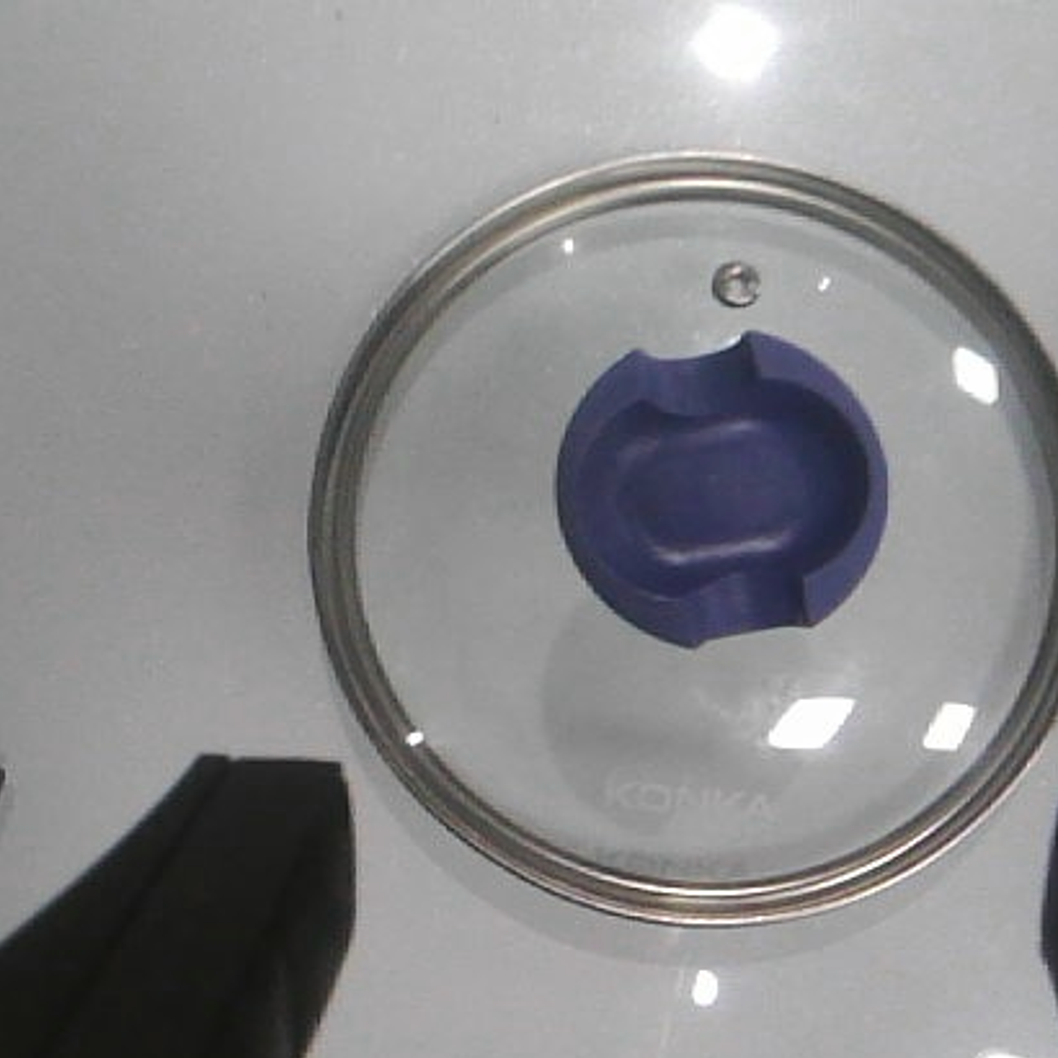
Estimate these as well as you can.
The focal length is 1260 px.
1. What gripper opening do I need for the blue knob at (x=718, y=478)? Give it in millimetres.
Looks like 59 millimetres.
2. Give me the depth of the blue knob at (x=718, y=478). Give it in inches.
Roughly 9.2 inches from the viewpoint.
